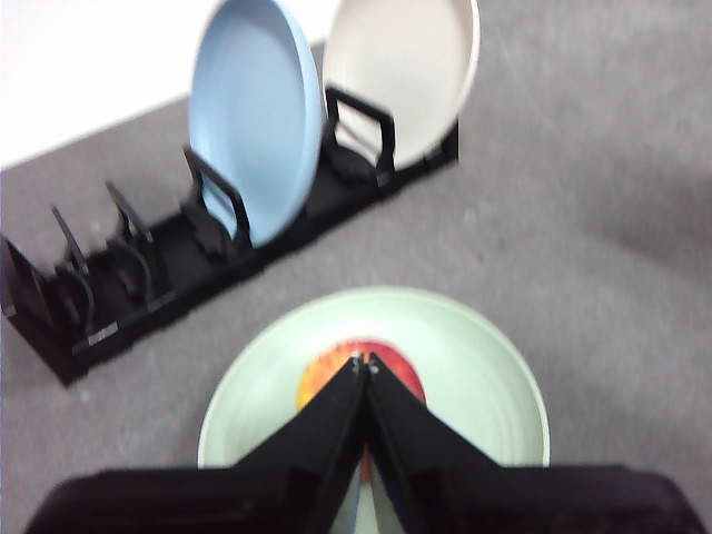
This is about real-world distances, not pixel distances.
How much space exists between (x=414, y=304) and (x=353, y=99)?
0.718 ft

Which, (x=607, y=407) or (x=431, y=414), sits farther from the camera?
(x=607, y=407)

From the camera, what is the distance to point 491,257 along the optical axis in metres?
0.409

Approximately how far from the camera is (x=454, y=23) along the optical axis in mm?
447

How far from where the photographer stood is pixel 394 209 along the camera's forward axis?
47.2 centimetres

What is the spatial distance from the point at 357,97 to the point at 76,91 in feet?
1.357

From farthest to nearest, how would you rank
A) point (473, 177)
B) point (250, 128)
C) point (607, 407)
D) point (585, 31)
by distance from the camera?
point (585, 31)
point (473, 177)
point (250, 128)
point (607, 407)

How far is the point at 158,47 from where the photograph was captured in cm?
68.6

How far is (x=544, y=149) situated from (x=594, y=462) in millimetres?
321

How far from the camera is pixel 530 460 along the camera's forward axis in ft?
0.901

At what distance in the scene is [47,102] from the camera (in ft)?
2.109

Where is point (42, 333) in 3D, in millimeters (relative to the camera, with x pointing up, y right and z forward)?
(-45, -222, 351)

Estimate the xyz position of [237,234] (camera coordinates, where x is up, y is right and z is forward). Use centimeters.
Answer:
(2.8, -10.5, 42.0)

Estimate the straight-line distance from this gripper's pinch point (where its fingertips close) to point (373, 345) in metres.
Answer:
0.159

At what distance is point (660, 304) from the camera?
0.351 metres

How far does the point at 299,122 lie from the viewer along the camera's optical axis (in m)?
0.386

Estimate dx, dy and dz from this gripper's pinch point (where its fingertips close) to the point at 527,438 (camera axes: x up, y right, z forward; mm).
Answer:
(-69, 92, 152)

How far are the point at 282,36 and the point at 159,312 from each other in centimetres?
23.5

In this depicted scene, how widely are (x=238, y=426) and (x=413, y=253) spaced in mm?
197

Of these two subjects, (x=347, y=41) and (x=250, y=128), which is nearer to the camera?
(x=250, y=128)

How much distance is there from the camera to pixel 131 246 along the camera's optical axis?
0.453 m

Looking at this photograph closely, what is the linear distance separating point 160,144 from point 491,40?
47.4cm

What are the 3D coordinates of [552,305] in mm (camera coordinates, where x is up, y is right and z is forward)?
(-27, 135, 365)

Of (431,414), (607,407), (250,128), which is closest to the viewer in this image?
(431,414)

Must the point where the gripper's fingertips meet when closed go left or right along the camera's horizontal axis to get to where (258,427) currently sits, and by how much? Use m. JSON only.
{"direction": "left", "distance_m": 0.068}

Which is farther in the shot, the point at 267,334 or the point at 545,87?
the point at 545,87

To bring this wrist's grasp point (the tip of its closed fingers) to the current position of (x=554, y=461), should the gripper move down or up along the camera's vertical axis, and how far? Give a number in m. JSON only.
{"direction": "down", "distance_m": 0.083}
